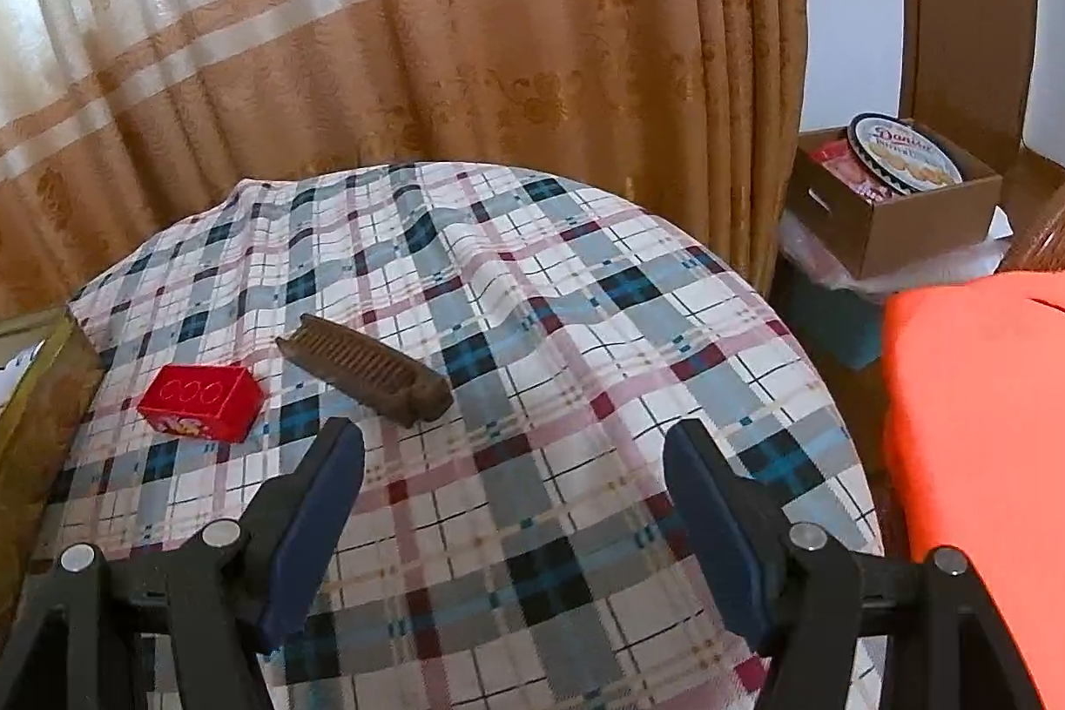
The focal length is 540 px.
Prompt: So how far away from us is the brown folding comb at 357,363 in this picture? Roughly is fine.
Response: about 23 centimeters

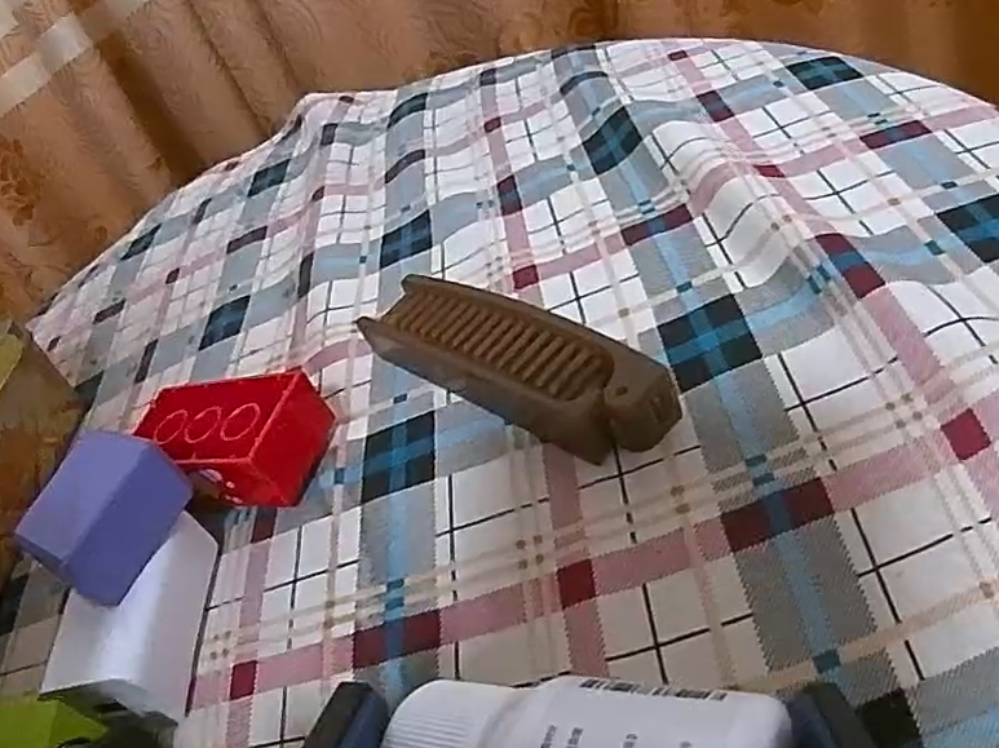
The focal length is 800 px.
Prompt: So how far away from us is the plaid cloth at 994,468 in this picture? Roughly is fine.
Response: about 13 centimeters

